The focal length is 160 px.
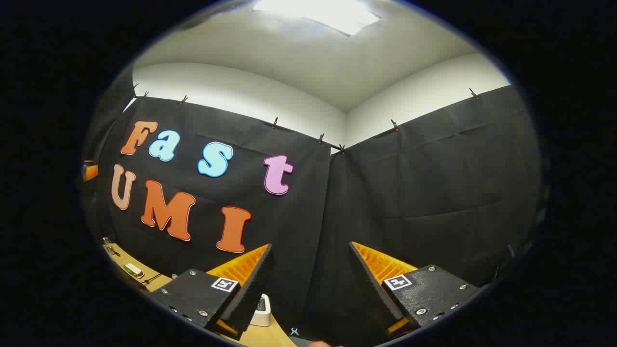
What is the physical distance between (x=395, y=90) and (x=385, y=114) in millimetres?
405

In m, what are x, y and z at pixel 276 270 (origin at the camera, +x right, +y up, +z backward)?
(-0.172, -0.568, -0.840)

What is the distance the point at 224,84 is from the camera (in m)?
1.539

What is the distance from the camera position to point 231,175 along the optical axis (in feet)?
2.572

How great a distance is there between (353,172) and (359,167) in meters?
0.061

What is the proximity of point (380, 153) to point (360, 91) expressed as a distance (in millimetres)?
1595

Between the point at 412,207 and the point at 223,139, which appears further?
the point at 223,139

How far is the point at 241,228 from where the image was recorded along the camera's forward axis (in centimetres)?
78.8

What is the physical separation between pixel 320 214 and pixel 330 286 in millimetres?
554

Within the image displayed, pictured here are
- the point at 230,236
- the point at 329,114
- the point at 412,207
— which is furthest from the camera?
the point at 329,114

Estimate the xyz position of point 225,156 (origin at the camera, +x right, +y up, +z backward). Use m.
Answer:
(-0.434, 0.201, -0.780)

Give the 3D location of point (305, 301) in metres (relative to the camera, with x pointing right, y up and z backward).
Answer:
(0.006, -0.954, -0.886)

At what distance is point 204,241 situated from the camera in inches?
27.13

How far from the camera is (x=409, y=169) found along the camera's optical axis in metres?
0.603

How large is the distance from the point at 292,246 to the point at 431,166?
34.64 inches

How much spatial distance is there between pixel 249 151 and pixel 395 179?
789mm

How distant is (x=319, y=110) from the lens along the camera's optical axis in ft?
7.112

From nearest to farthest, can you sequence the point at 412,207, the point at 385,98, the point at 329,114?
1. the point at 412,207
2. the point at 385,98
3. the point at 329,114

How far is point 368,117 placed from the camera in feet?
5.582

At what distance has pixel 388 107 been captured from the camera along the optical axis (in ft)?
4.559

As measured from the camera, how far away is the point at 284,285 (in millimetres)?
840

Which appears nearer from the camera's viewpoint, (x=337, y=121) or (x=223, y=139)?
(x=223, y=139)
